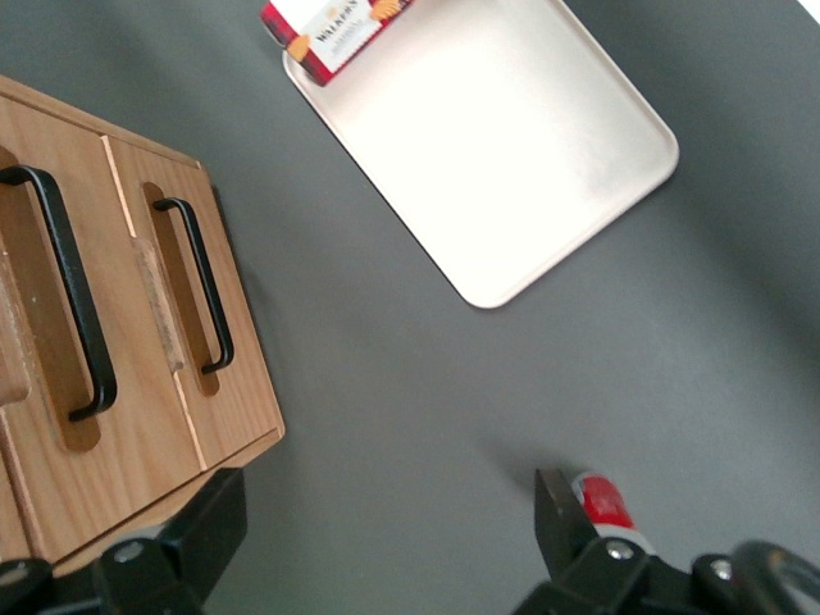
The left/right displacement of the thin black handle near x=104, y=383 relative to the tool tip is 189 millimeters to the left.
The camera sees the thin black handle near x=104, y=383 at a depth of 310 millimeters.
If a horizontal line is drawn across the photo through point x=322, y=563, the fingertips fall above it.
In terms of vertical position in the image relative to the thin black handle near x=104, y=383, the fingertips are further down.
